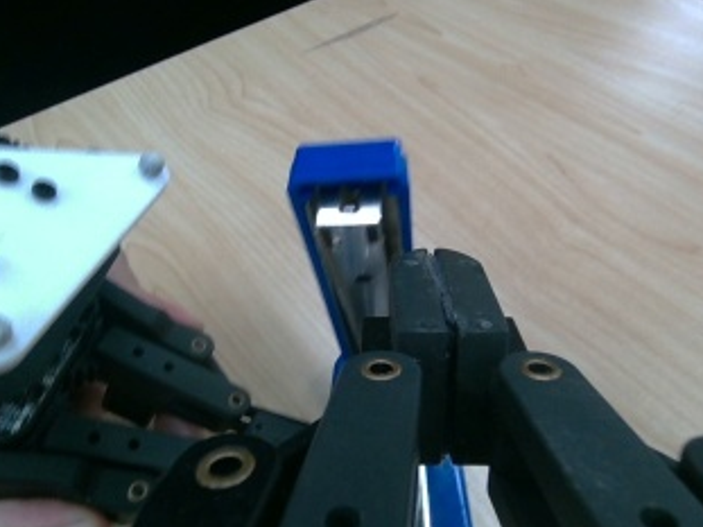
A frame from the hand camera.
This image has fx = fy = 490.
What is the depth value of the spot at column 163, row 109, in cm? Return JSON. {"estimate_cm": 36.4}
Tell me if the spot at column 514, row 365 is nearer to the camera than 5 centimetres. Return JSON. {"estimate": false}
The spot at column 270, row 123 or the spot at column 435, row 376: which one is farther away from the camera? Return JSON. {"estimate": "spot at column 270, row 123"}
how far away is the spot at column 602, row 304 from the camera in this shot
(in cm) Return JSON. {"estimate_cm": 22.4}
